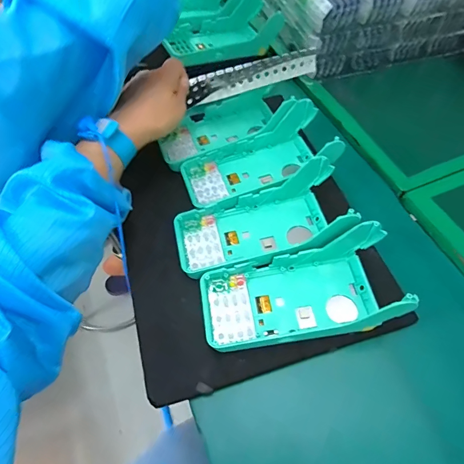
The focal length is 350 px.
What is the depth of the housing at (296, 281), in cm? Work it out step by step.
Edge pixels: (201, 294), (386, 233)
True size: about 17.2 cm
Apparent size = sqrt((386 - 201)^2 + (294 - 233)^2) = 195 px
Distance = focal length * true size / apparent size = 350 * 17.2 / 195 = 30.9 cm
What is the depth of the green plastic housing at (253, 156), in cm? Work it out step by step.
Edge pixels: (190, 198), (338, 137)
True size: about 18.0 cm
Apparent size = sqrt((338 - 190)^2 + (198 - 137)^2) = 160 px
Distance = focal length * true size / apparent size = 350 * 18.0 / 160 = 39.4 cm
